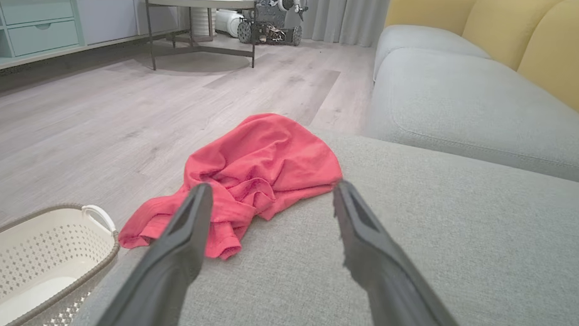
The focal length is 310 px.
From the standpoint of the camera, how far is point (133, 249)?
12.43 inches

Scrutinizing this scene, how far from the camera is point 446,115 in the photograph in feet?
2.362

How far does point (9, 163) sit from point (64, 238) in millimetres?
594

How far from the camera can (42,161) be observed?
100.4cm

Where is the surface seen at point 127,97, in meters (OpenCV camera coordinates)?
(-0.864, -0.349, 1.575)

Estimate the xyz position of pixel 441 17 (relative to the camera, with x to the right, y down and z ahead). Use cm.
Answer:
(125.2, -120.2, 256.7)

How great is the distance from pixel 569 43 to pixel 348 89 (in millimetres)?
1144

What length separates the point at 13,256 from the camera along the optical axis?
1.882 feet

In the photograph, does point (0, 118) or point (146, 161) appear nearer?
point (146, 161)

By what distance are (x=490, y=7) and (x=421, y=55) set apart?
115.0 centimetres

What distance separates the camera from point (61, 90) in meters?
1.581

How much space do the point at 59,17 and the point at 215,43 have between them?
1.560 m

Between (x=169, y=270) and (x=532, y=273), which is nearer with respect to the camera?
(x=169, y=270)

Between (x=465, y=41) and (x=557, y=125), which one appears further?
(x=465, y=41)

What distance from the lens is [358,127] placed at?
153.7cm

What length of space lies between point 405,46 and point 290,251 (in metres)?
1.669

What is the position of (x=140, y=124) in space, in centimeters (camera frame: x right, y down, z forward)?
(-66.3, -17.5, 132.7)

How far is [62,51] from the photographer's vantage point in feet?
5.514

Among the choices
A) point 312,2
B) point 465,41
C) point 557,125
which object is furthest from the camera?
point 312,2

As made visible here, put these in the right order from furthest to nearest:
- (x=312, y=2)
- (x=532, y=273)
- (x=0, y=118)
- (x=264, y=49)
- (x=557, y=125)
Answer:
(x=312, y=2), (x=264, y=49), (x=0, y=118), (x=557, y=125), (x=532, y=273)

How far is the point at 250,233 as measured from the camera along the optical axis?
0.314 metres

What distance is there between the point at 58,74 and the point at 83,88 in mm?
363

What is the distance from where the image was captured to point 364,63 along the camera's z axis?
2.858 metres
